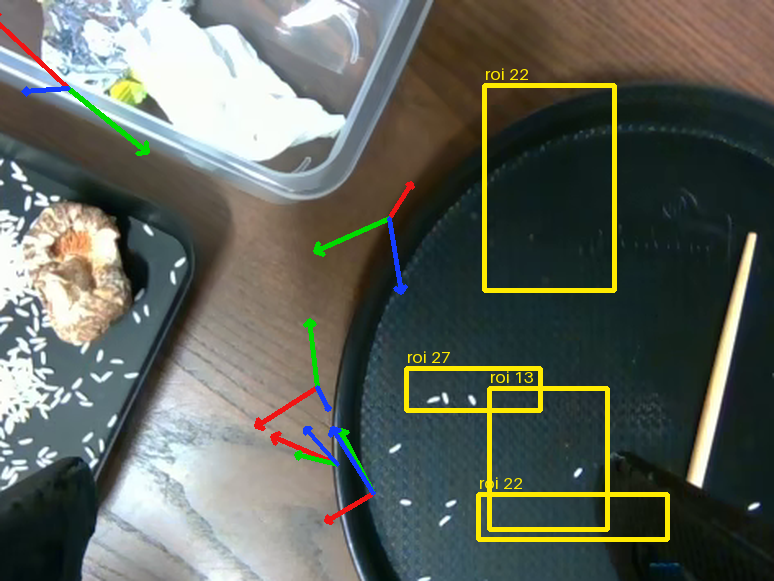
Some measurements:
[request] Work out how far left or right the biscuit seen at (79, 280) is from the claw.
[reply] I'd say 5 in to the left.
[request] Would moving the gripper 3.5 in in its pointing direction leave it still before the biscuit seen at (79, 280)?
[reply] Yes.
